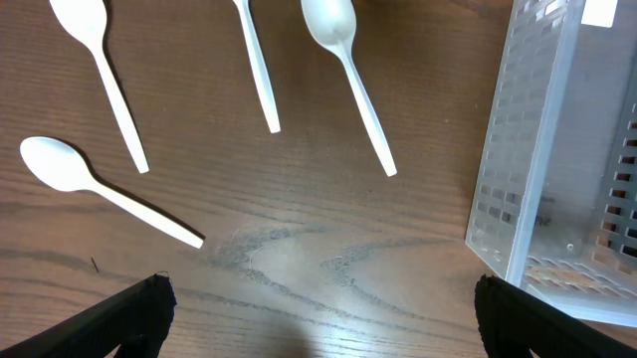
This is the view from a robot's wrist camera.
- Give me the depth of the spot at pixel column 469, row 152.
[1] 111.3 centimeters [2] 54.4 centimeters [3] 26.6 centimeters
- 3
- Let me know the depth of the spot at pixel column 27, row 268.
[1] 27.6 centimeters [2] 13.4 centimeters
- 1
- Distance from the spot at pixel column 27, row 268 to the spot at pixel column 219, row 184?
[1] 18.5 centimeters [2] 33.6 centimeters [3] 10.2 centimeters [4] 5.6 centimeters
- 1
